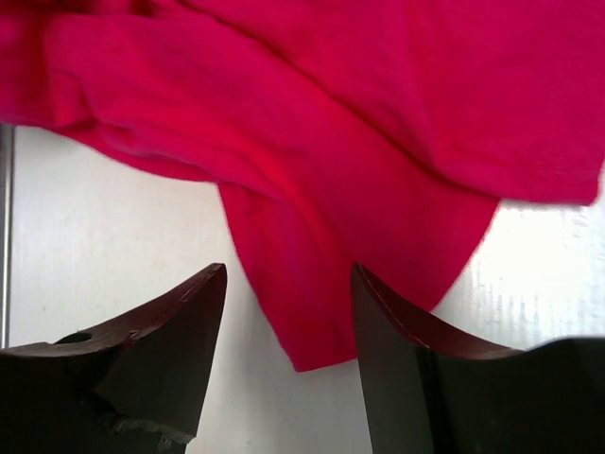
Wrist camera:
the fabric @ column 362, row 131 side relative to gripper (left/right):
right
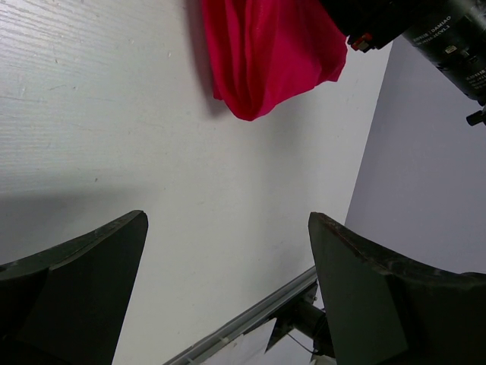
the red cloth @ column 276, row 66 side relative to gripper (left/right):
right
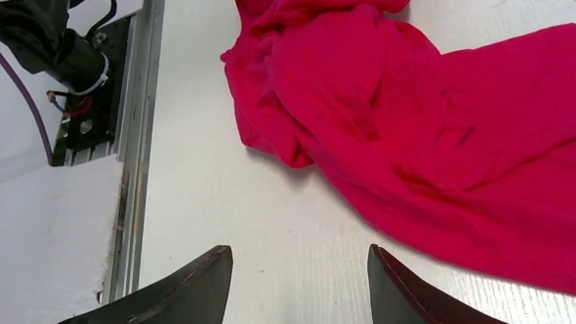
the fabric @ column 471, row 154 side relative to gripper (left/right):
right
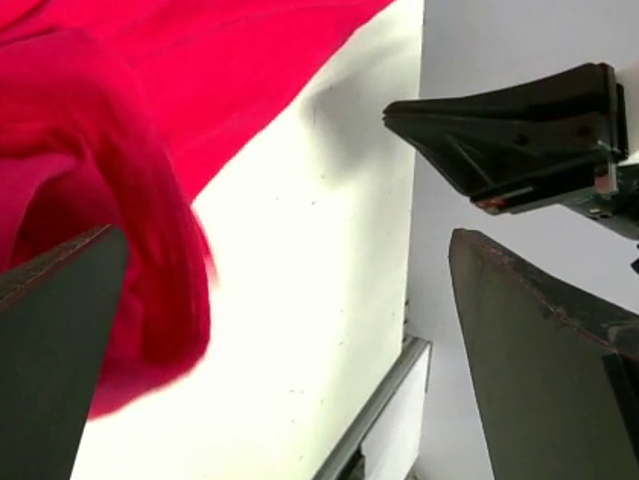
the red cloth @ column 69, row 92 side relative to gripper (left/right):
left
